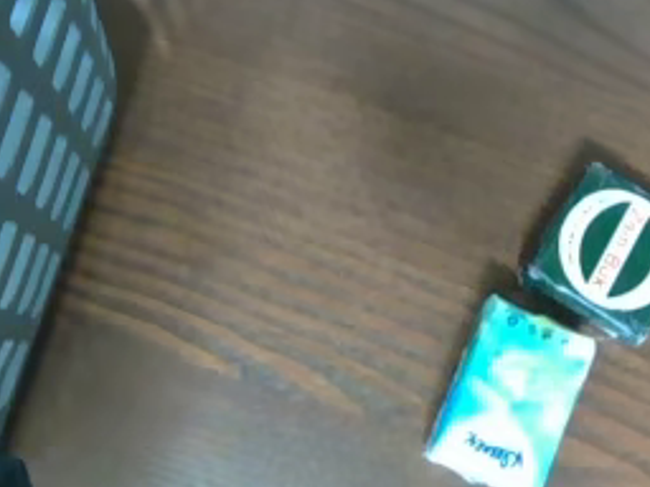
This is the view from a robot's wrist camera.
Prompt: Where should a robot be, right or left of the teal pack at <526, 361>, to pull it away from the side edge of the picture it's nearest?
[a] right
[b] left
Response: [b]

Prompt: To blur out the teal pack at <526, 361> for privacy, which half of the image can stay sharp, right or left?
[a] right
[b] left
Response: [b]

